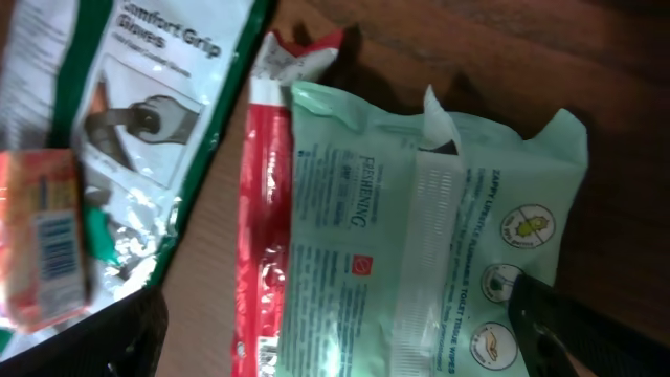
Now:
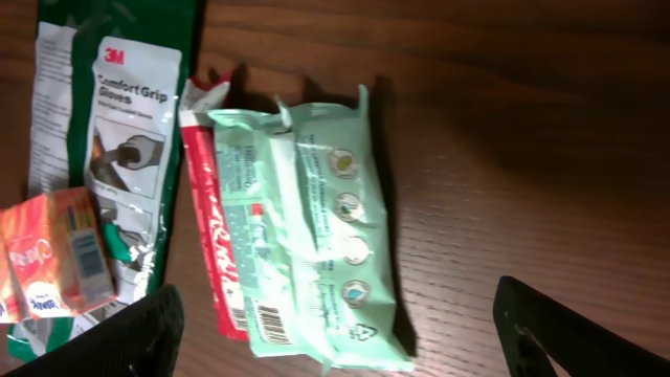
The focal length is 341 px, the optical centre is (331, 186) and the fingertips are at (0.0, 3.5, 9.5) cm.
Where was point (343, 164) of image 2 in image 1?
[528, 228]
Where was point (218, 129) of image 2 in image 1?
[298, 114]
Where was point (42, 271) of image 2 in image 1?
out of view
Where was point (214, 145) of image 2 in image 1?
[292, 138]
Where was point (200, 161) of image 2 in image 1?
[269, 160]
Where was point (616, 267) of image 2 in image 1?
out of view
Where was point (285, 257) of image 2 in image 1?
[382, 345]
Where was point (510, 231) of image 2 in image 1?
out of view
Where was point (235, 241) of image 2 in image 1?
[302, 305]
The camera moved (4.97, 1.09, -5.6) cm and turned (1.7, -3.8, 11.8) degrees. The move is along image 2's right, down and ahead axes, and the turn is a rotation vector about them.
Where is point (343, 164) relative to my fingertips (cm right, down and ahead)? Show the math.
In image 1: (528, 228)
Lens distortion: small
Corrected for the turn = (528, 228) rotated by (-1.7, 3.8, -11.8) degrees = (566, 195)
Shift in x = 566 - 343 = 223 px
Pixels from centre = 566 - 331 = 235 px
Depth = (focal length * move right - pixels from centre * move ahead) / shift = (341 * 4.97 - 235 * (-5.6)) / 223 = (1694.77 - (-1316)) / 223 = 3010.77 / 223 = 13.5 cm
Right of the camera = (x - centre x) * depth / focal length = (343 - 331) * 13.5 / 341 = 0.5 cm
Down from the camera = (y - centre y) * depth / focal length = (164 - 186) * 13.5 / 341 = -0.9 cm
From the fingertips = (right, down, depth) - fingertips = (0.5, -0.9, 13.5) - (0.0, 3.5, 9.5) = (0.5, -4.4, 4.0) cm
Would the fingertips close on that exact spot? no
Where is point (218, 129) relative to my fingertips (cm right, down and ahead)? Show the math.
In image 1: (298, 114)
Lens distortion: small
Corrected for the turn = (298, 114) rotated by (-1.7, 3.8, -11.8) degrees = (308, 131)
Shift in x = 308 - 218 = 90 px
Pixels from centre = 308 - 331 = -23 px
Depth = (focal length * move right - pixels from centre * move ahead) / shift = (341 * 4.97 - (-23) * (-5.6)) / 90 = (1694.77 - 128.8) / 90 = 1565.97 / 90 = 17.4 cm
Right of the camera = (x - centre x) * depth / focal length = (218 - 331) * 17.4 / 341 = -5.8 cm
Down from the camera = (y - centre y) * depth / focal length = (129 - 186) * 17.4 / 341 = -2.9 cm
From the fingertips = (right, down, depth) - fingertips = (-5.8, -2.9, 17.4) - (0.0, 3.5, 9.5) = (-5.8, -6.4, 7.9) cm
Would the fingertips close on that exact spot? no
